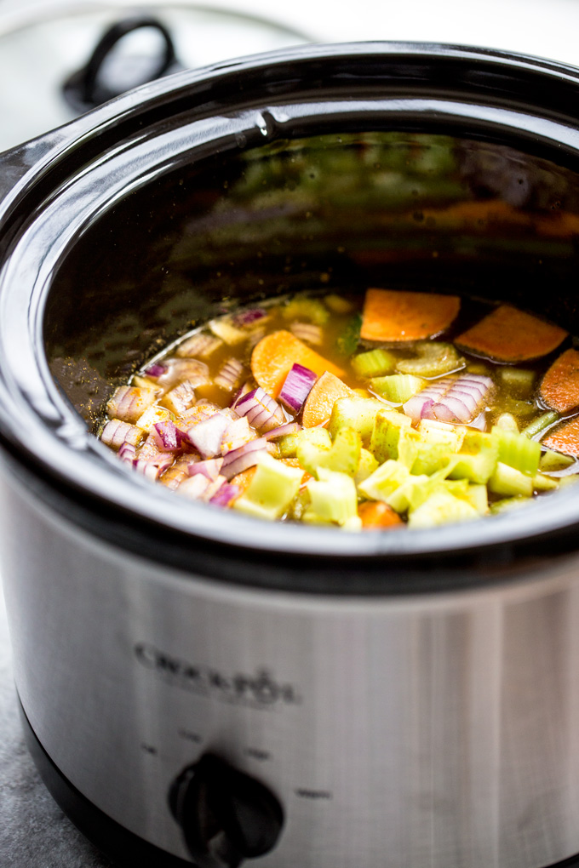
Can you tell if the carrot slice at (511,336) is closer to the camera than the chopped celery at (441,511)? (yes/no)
no
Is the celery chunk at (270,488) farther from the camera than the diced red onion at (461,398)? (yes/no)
no
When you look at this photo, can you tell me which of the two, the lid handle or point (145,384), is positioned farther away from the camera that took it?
the lid handle
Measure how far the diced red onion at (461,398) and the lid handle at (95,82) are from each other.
29.0 centimetres
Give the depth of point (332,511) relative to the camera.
44.0 centimetres
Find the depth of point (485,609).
36.3 centimetres
